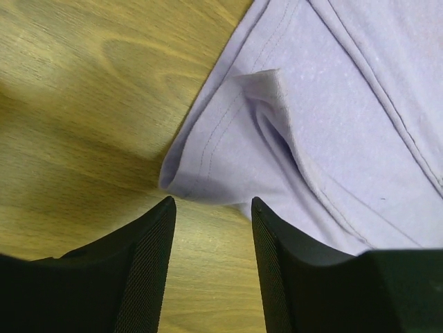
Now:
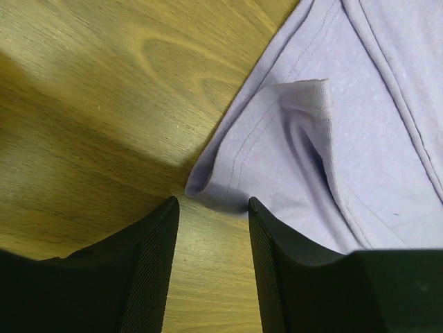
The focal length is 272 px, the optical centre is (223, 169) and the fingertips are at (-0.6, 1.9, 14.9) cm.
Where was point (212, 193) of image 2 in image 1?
[181, 183]
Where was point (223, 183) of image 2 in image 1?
[192, 173]
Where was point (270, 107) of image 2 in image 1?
[236, 99]
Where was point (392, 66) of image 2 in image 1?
[363, 51]
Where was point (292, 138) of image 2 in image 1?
[260, 127]
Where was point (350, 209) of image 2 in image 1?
[327, 194]
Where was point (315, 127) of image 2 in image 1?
[275, 115]
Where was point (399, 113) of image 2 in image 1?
[377, 97]
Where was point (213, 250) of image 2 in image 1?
[192, 239]
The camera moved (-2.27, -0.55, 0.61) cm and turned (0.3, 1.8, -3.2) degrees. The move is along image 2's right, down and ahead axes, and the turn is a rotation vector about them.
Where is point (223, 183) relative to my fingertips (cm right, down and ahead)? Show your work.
Same point in image 1: (192, 173)
Lens distortion: small
Corrected for the turn = (192, 173) rotated by (-0.3, -1.8, 3.2) degrees = (183, 172)
Parallax in x = 183 − 223 = -40 px
Pixels from centre = 183 − 223 = -40 px
Depth = (focal length × move right − pixels from centre × move ahead) ÷ parallax = (272 × (-2.27) − (-40) × 0.61) ÷ (-40) = (-617.44 − (-24.4)) ÷ (-40) = -593.04 ÷ (-40) = 14.8 cm
Right of the camera = (x − centre x) × depth ÷ focal length = (223 − 223) × 14.8 ÷ 272 = 0.0 cm
Down from the camera = (y − centre y) × depth ÷ focal length = (183 − 169) × 14.8 ÷ 272 = 0.8 cm
Offset = (right, down, depth) − fingertips = (0.0, 0.8, 14.8) − (-0.6, 1.9, 14.9) = (0.6, -1.1, -0.1) cm
Between the fingers? maybe
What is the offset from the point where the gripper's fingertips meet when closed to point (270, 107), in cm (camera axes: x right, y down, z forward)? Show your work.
Same point in image 1: (236, 99)
Lens distortion: small
Corrected for the turn = (236, 99) rotated by (-0.3, -1.8, 3.2) degrees = (231, 101)
Parallax in x = 231 − 270 = -39 px
Pixels from centre = 231 − 223 = 8 px
Depth = (focal length × move right − pixels from centre × move ahead) ÷ parallax = (272 × (-2.27) − 8 × 0.61) ÷ (-39) = (-617.44 − 4.88) ÷ (-39) = -622.32 ÷ (-39) = 16.0 cm
Right of the camera = (x − centre x) × depth ÷ focal length = (270 − 223) × 16.0 ÷ 272 = 2.8 cm
Down from the camera = (y − centre y) × depth ÷ focal length = (107 − 169) × 16.0 ÷ 272 = -3.6 cm
Offset = (right, down, depth) − fingertips = (2.8, -3.6, 16.0) − (-0.6, 1.9, 14.9) = (3.4, -5.5, 1.1) cm
Between the fingers? no
